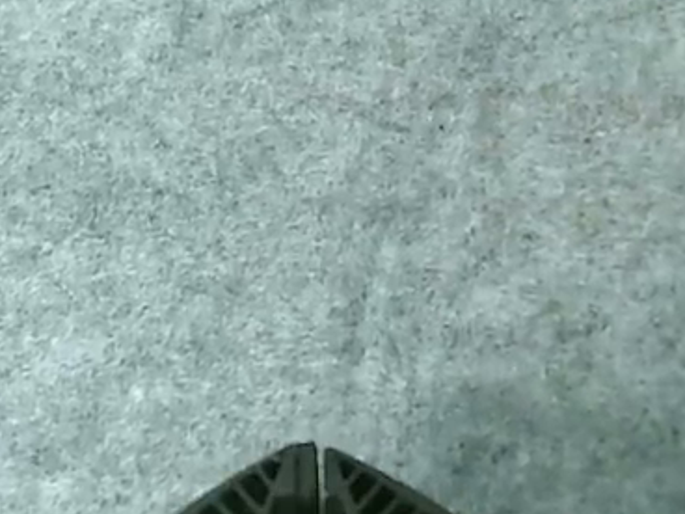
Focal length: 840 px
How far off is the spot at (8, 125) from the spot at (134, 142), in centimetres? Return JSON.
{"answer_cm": 4}
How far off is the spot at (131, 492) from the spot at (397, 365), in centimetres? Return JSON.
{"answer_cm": 6}
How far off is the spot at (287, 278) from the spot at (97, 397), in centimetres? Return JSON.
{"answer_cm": 5}
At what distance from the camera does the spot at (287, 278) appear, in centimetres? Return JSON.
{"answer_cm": 18}
